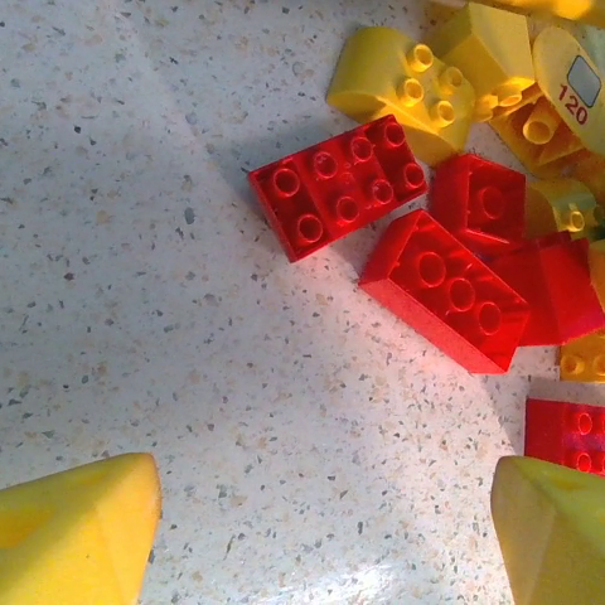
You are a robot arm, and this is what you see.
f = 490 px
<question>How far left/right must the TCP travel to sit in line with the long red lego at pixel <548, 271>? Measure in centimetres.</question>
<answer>right: 8.6</answer>
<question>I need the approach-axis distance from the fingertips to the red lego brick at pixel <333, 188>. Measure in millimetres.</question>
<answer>97</answer>
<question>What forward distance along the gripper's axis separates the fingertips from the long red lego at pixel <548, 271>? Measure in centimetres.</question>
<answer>10.7</answer>
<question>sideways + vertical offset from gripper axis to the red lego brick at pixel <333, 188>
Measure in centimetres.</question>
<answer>right: 0.2; up: 3.2</answer>
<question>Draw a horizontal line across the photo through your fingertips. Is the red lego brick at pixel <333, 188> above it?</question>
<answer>yes</answer>
